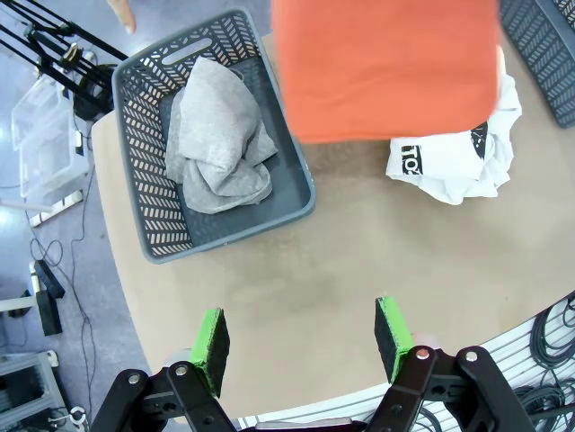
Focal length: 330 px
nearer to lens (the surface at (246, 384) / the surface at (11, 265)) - The surface at (246, 384)
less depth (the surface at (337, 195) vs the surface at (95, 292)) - The surface at (337, 195)
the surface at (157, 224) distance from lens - 41.9cm
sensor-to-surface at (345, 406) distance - 57.1cm
